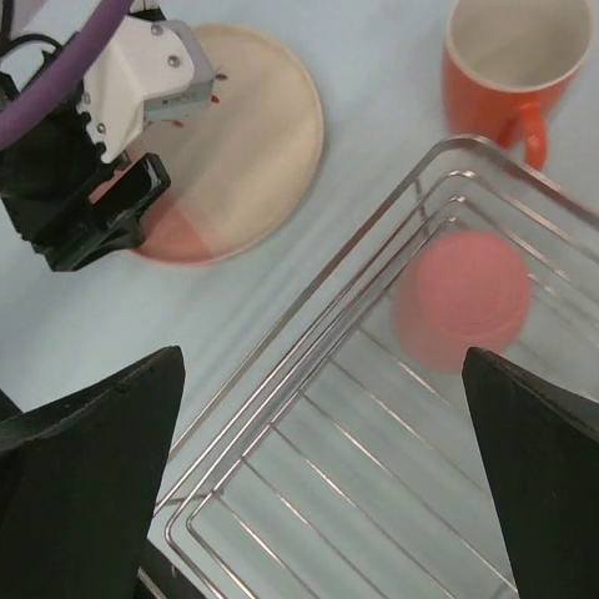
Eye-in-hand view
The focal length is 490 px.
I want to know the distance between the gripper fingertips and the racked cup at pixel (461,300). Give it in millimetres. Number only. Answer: 95
